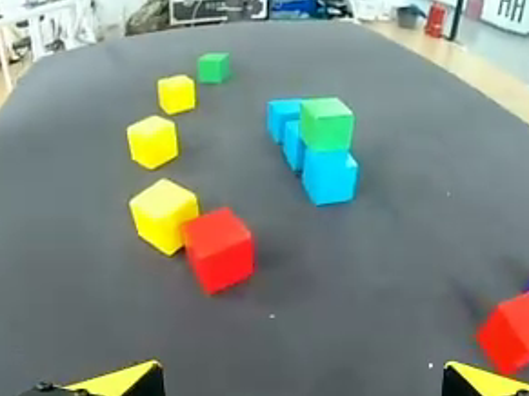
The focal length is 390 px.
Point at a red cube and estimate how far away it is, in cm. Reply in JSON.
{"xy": [219, 242], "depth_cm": 19.1}
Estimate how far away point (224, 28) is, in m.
0.634
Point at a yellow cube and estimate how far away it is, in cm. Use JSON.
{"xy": [166, 206], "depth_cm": 20.8}
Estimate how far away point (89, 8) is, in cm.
256.0
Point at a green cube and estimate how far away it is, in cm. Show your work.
Location: (328, 120)
Endpoints: (300, 124), (353, 124)
Span in pixels = 353 − 300 = 53 px
Physical span ≈ 3.5 cm
Depth = focal length × physical span / span in pixels = 390 × 3.5 / 53 = 25.8 cm
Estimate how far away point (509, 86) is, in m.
2.715
